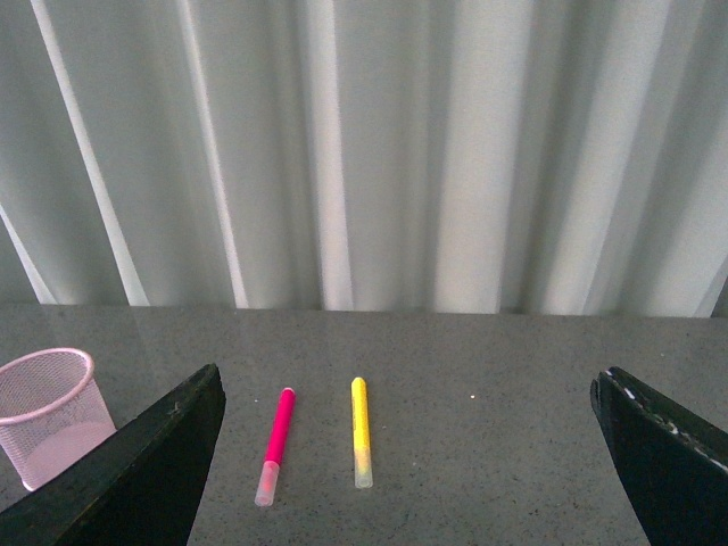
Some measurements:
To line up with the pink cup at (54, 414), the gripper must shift left.
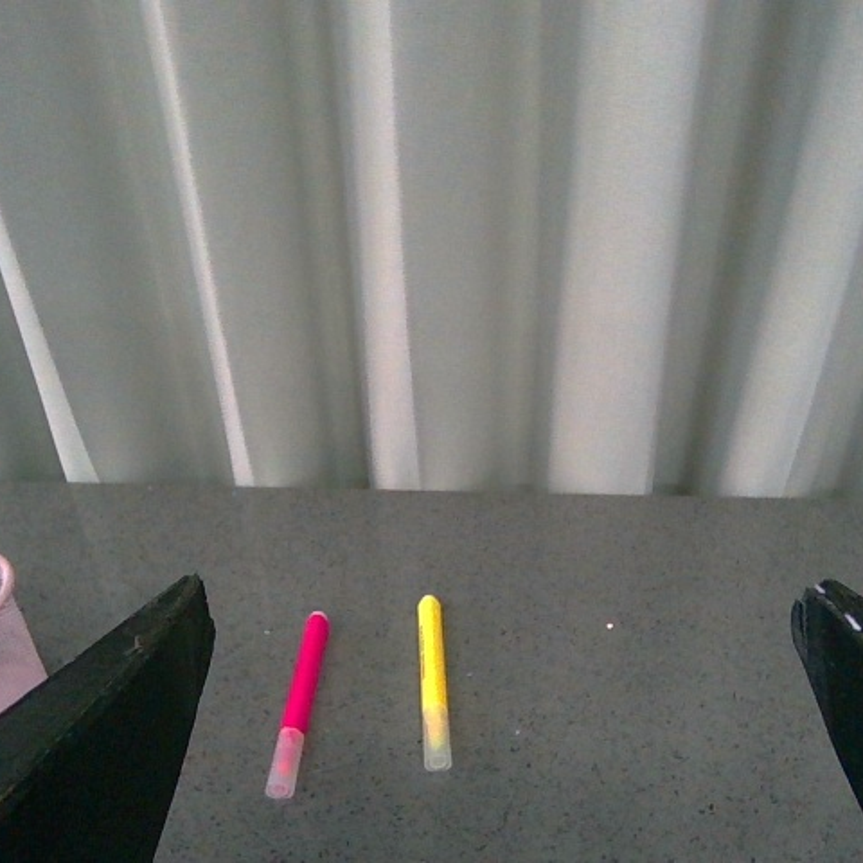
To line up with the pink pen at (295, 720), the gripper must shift left.
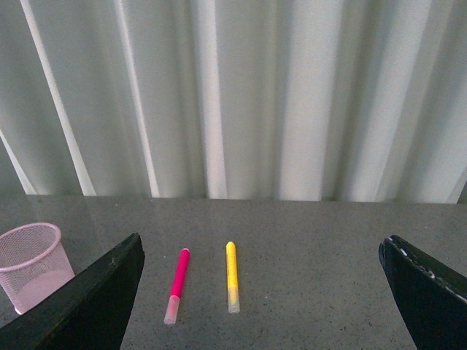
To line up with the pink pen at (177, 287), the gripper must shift left.
